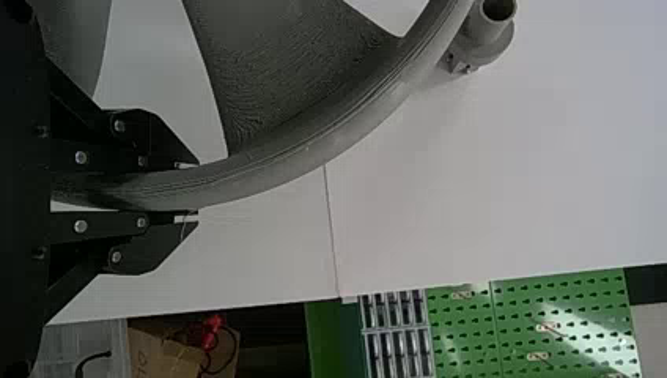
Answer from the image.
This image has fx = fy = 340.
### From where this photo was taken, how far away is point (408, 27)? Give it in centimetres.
46.0

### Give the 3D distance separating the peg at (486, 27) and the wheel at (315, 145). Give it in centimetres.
32.3

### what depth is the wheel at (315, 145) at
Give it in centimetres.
11.2

